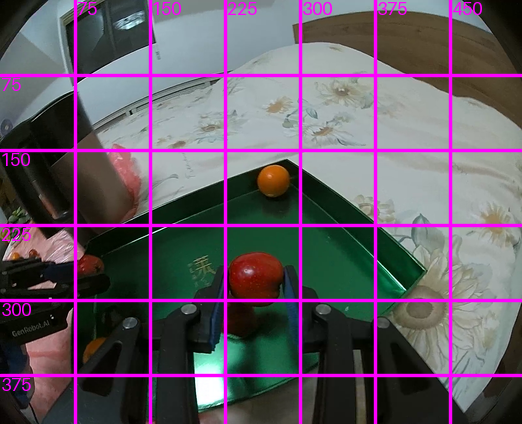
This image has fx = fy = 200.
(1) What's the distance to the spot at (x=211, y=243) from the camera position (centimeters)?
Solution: 20.8 cm.
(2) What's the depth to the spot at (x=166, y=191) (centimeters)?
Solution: 29.4 cm.
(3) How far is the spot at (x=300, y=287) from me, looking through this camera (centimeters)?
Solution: 9.4 cm.
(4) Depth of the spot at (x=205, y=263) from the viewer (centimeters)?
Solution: 19.0 cm.
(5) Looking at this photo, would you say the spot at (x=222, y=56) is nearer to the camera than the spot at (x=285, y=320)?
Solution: No.
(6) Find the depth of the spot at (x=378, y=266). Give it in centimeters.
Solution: 15.5 cm.
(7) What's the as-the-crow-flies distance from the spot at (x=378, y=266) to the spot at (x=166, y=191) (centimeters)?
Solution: 30.0 cm.
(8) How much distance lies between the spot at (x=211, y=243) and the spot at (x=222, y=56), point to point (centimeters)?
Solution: 198.0 cm.
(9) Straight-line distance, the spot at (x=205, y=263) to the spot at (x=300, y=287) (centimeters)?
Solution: 12.0 cm.
